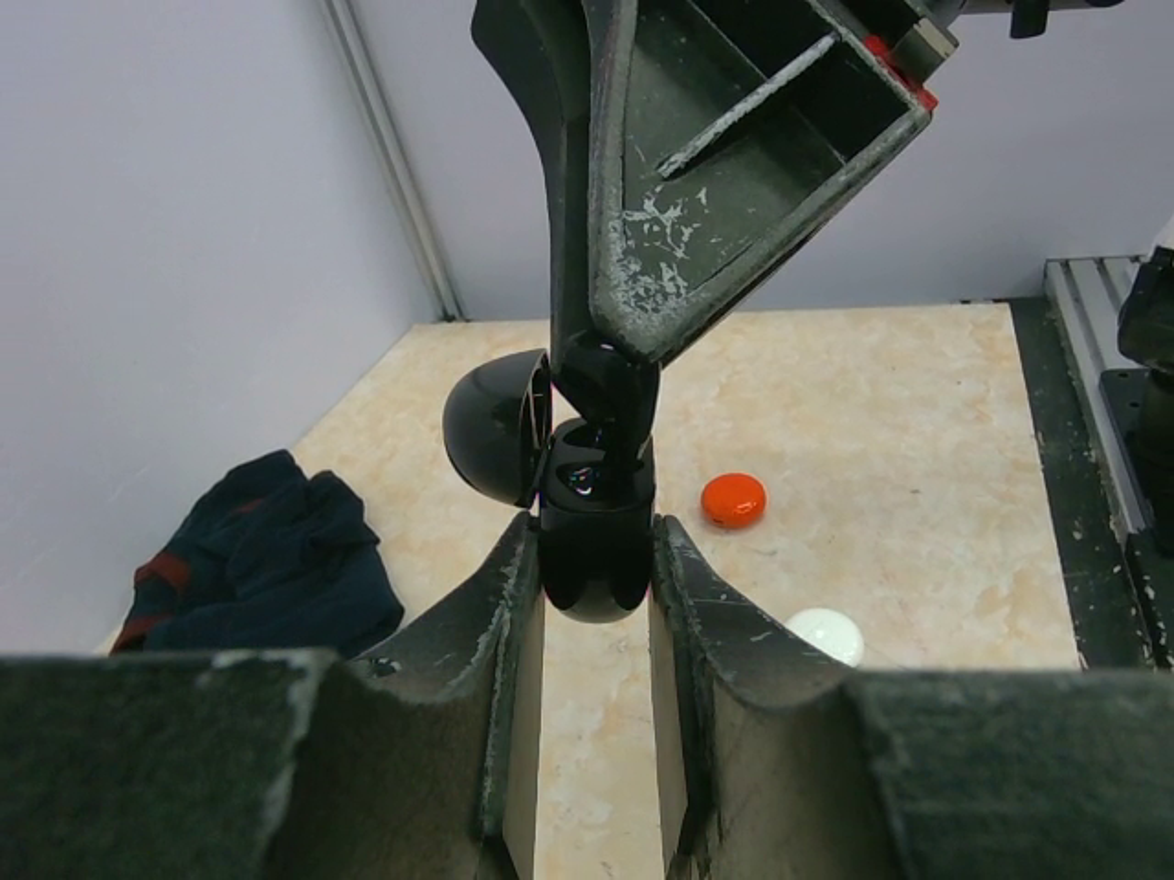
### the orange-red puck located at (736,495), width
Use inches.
Probably around 1.9 inches.

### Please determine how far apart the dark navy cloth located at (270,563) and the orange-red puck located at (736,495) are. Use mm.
Just about 357 millimeters.

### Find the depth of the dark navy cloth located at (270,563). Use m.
About 0.543 meters.

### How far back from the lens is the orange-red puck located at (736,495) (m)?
I'd say 0.538 meters.

